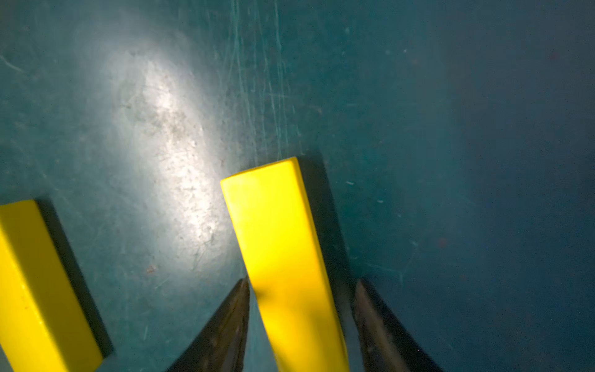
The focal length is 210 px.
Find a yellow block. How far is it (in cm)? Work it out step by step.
Position in the image: (265, 191)
Edge pixels: (251, 283), (324, 263)
Apparent size = √((324 − 251)² + (283 − 263)²) = 76 px
True size ≈ 2.9 cm
Distance from the camera = focal length × true size / apparent size = 210 × 2.9 / 76 = 8.0 cm
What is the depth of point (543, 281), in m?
0.091
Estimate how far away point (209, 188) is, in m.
0.097
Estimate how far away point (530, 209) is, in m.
0.088
